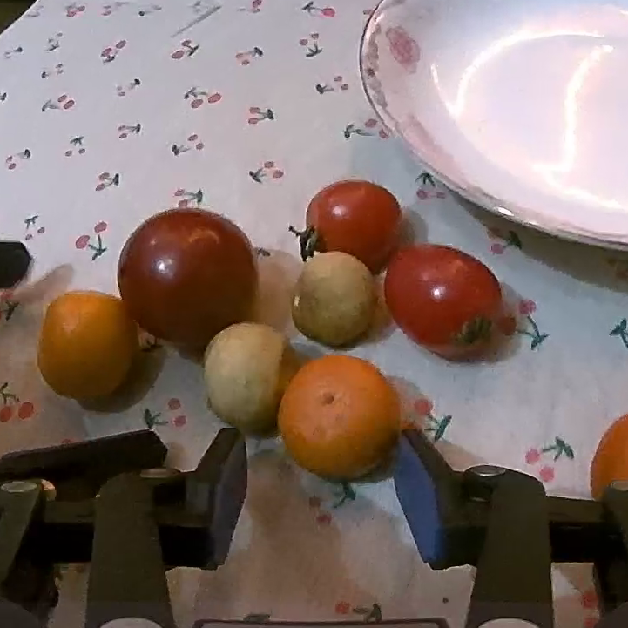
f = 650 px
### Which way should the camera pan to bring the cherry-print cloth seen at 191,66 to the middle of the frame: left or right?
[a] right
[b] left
b

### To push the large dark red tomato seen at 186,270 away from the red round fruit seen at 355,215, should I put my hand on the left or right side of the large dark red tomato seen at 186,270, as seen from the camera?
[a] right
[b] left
a

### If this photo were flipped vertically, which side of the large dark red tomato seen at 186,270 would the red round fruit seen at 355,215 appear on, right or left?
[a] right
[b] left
a

